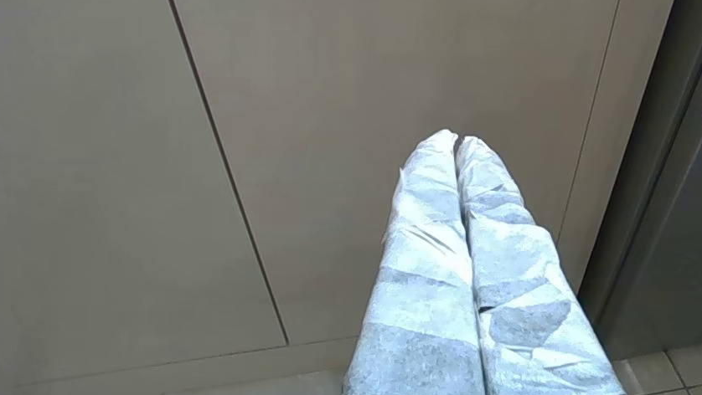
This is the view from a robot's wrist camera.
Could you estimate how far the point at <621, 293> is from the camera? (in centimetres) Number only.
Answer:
87.8
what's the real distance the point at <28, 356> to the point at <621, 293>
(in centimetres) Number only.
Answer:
94.3
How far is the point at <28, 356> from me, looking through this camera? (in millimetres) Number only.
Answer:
876
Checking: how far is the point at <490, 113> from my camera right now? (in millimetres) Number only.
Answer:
632
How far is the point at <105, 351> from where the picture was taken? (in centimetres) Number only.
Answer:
89.5
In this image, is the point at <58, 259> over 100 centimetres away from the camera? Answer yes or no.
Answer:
No
